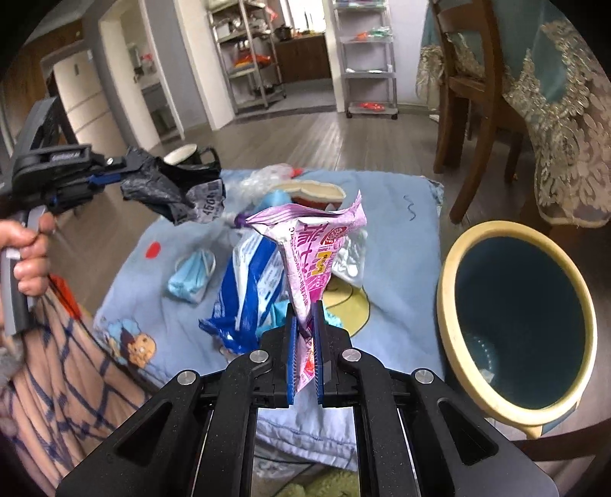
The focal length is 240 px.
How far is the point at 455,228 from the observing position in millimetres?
598

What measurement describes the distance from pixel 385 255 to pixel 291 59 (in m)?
3.612

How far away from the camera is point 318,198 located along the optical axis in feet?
0.938

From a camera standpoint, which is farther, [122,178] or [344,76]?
[344,76]

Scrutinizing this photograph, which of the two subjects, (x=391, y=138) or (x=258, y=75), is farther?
(x=258, y=75)

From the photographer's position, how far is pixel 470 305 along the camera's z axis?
0.332 m

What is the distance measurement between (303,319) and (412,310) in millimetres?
158

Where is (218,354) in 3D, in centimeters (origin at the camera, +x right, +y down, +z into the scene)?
(-9.5, 11.0, 22.4)

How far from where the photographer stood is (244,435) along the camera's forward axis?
44mm

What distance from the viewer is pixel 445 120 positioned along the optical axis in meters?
0.647

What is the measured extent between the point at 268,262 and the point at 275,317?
6.1 centimetres

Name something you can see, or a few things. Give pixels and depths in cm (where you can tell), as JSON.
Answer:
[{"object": "blue face mask", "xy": [191, 279], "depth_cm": 27.0}, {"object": "blue-and-white wrapper", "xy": [248, 283], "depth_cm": 20.9}, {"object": "clear plastic bag", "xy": [264, 180]}, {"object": "paper cup", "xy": [311, 193], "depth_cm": 28.4}, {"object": "pink snack wrapper", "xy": [309, 245], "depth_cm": 10.9}, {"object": "cloth", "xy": [397, 214], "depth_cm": 31.7}]

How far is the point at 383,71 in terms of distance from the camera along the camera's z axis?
3.592 ft

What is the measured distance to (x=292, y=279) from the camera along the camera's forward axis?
104mm

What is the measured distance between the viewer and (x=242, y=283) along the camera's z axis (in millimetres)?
207

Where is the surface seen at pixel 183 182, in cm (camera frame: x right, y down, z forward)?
(-13.4, -7.6, 22.3)

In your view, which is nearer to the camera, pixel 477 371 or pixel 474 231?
pixel 477 371

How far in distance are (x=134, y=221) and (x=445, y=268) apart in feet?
4.586
